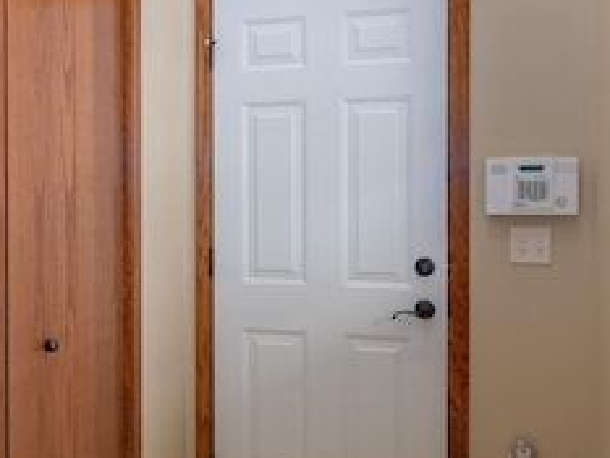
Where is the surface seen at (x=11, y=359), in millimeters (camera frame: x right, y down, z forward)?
(-649, 288, 1451)

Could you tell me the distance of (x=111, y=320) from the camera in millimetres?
1983

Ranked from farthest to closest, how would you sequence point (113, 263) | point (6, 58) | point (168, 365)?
1. point (168, 365)
2. point (113, 263)
3. point (6, 58)

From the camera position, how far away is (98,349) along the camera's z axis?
6.21 feet

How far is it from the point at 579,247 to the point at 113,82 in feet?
5.18

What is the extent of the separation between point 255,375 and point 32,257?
122 centimetres

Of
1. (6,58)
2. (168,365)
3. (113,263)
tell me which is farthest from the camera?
(168,365)

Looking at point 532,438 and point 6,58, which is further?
point 532,438

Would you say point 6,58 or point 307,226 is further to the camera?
point 307,226

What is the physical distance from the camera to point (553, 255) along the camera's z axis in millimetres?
2425

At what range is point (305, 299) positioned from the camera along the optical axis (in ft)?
8.32

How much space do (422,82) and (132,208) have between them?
1.10 m

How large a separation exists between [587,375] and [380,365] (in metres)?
0.65

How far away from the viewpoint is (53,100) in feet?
5.33

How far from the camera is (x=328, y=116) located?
2.50 meters

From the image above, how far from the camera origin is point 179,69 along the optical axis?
2.49 m

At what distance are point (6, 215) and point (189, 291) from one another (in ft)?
3.88

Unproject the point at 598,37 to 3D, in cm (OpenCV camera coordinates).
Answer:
(91, -61, 237)

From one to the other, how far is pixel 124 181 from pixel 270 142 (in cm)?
67

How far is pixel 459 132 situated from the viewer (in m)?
2.43

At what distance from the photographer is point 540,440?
2.44m

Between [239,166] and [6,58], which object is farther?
[239,166]

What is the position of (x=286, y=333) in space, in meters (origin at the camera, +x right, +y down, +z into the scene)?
(-0.08, 0.38, 2.55)
